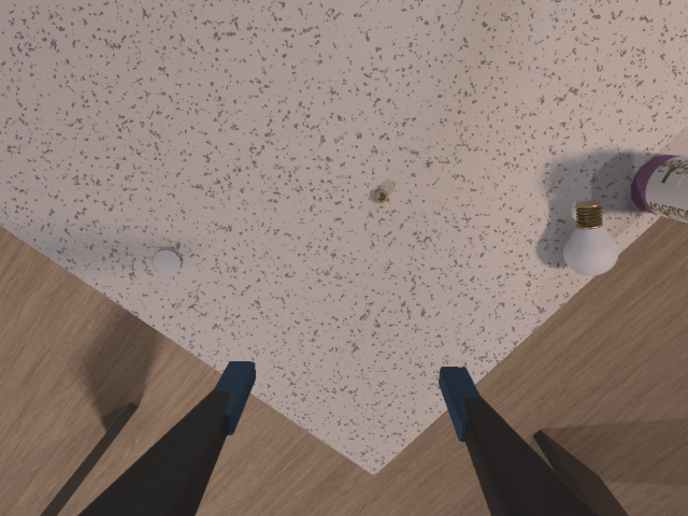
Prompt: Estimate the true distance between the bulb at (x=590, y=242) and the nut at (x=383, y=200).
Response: 0.151 meters

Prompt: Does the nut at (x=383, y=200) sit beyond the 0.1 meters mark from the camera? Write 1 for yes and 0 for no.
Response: 1

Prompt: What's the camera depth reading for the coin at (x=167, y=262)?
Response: 0.308 meters

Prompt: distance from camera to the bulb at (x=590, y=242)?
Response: 0.275 meters

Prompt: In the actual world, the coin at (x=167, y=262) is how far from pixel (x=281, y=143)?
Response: 0.132 meters

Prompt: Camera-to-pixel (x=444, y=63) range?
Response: 0.266 meters

